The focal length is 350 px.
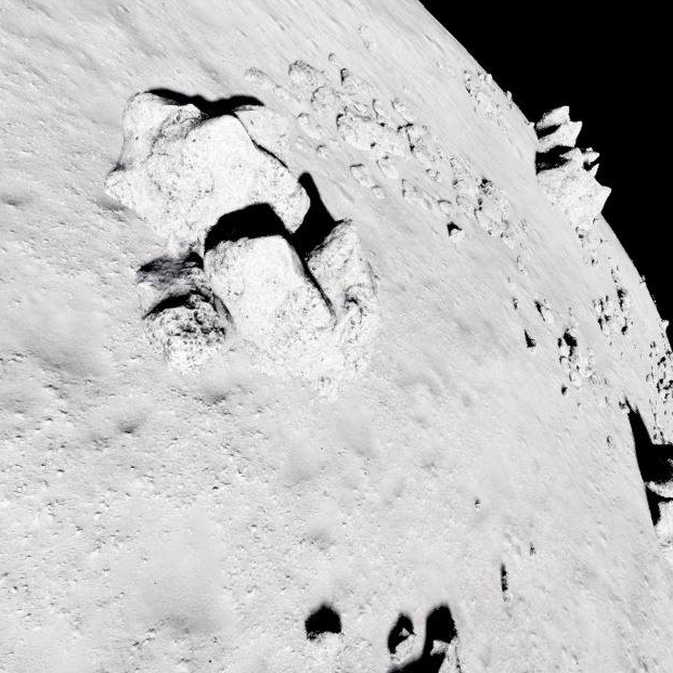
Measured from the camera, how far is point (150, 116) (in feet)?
20.9

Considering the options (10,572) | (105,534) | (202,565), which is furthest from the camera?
(202,565)

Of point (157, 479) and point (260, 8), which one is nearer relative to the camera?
point (157, 479)

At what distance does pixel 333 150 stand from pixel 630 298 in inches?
1195

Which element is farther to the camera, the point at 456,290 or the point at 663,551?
the point at 663,551

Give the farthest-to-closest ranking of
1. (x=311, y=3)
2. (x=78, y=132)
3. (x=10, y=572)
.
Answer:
(x=311, y=3), (x=78, y=132), (x=10, y=572)

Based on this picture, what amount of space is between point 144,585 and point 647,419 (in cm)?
3013

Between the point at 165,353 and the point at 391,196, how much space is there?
34.0 ft

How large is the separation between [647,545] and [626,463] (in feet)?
12.4

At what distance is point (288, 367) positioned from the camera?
285 inches

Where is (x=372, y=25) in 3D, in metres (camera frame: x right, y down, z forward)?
(1.88, -16.41, 18.22)

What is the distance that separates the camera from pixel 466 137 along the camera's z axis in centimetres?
1969

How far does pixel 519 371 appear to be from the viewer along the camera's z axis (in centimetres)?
1405

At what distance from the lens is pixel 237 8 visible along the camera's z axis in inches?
472

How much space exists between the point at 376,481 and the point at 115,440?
17.2ft

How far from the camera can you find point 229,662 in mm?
5009

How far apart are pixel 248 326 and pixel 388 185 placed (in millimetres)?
9291

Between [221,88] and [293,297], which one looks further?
[221,88]

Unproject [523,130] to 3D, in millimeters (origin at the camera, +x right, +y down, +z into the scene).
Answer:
(14668, -16120, 27088)

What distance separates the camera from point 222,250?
600cm

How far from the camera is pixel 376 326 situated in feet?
23.7

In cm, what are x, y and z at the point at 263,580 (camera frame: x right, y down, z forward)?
(-119, 398, 568)

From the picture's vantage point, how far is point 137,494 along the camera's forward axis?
5041mm
